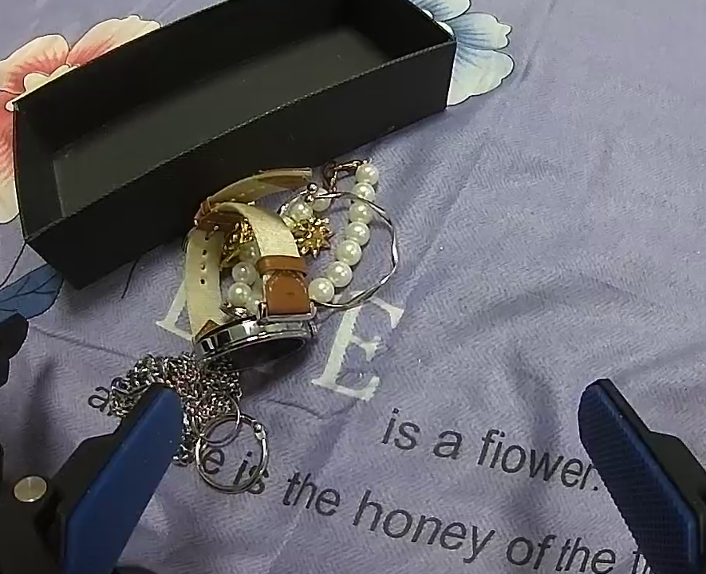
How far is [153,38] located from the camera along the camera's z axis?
0.674 feet

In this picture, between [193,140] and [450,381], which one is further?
[193,140]

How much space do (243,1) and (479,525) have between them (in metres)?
0.254

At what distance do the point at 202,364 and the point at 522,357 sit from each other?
119mm

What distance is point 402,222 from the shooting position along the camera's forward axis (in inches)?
7.76

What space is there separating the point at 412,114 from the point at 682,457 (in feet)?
0.608

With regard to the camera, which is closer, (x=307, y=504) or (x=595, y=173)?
(x=307, y=504)

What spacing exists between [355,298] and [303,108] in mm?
76

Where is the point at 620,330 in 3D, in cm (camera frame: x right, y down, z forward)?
(10.3, 1.8, 17.0)

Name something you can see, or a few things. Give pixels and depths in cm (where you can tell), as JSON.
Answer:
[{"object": "silver chain", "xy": [188, 389]}, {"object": "purple floral bedspread", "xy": [618, 173], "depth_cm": 20.1}, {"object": "shallow black rectangular cardboard box", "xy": [236, 101], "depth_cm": 23.4}]

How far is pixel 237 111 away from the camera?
23.2 centimetres

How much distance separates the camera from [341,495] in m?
0.157

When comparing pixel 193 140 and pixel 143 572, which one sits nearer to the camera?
pixel 143 572

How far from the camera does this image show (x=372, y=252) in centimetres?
19.3

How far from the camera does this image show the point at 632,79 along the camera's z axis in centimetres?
22.7

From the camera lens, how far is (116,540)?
0.077m

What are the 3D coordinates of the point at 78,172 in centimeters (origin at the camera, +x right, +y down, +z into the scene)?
(-14.1, -5.5, 21.8)

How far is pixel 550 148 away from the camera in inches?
8.24
